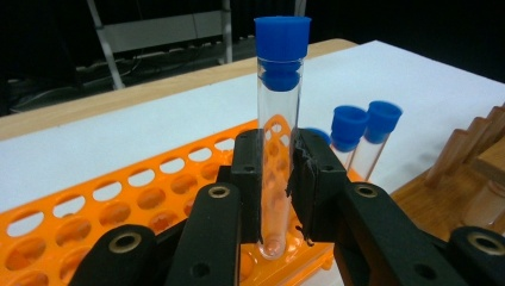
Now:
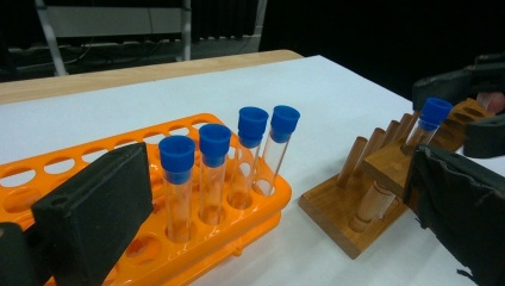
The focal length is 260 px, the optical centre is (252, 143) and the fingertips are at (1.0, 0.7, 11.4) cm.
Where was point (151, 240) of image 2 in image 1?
[244, 255]
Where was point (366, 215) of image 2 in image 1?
[476, 221]
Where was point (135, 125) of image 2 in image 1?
[201, 132]
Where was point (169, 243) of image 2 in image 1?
[261, 259]
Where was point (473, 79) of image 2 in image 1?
out of view
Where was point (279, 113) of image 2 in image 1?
[376, 111]
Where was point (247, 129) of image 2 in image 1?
[343, 131]
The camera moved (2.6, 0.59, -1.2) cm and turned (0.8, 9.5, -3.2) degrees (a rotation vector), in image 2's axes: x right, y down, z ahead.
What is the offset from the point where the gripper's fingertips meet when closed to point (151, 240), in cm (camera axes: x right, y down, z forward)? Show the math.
Match in image 1: (244, 255)
Lens distortion: small
Without the rotation = (244, 255) rotated by (-0.8, -9.5, 3.2) degrees = (193, 260)
Disparity in x = 193 - 151 = 42 px
Pixels from centre = 193 - 252 = -59 px
Depth = (focal length * move right - pixels from centre * move ahead) / disparity = (260 * 2.6 - (-59) * (-1.2)) / 42 = (676 - 70.8) / 42 = 605.2 / 42 = 14.4 cm
Right of the camera = (x - centre x) * depth / focal length = (151 - 252) * 14.4 / 260 = -5.6 cm
Down from the camera = (y - centre y) * depth / focal length = (240 - 143) * 14.4 / 260 = 5.4 cm
Offset = (right, down, depth) - fingertips = (-5.6, 5.4, 14.4) - (1.0, 0.7, 11.4) = (-6.6, 4.7, 3.0) cm
Between the fingers? no
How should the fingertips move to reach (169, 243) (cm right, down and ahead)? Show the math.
Match in image 1: (261, 259)
Lens distortion: small
Without the rotation = (261, 259) rotated by (-0.8, -9.5, 3.2) degrees = (211, 264)
Disparity in x = 211 - 169 = 42 px
Pixels from centre = 211 - 252 = -41 px
Depth = (focal length * move right - pixels from centre * move ahead) / disparity = (260 * 2.6 - (-41) * (-1.2)) / 42 = (676 - 49.2) / 42 = 626.8 / 42 = 14.9 cm
Right of the camera = (x - centre x) * depth / focal length = (169 - 252) * 14.9 / 260 = -4.8 cm
Down from the camera = (y - centre y) * depth / focal length = (243 - 143) * 14.9 / 260 = 5.7 cm
Offset = (right, down, depth) - fingertips = (-4.8, 5.7, 14.9) - (1.0, 0.7, 11.4) = (-5.8, 5.0, 3.5) cm
Between the fingers? no
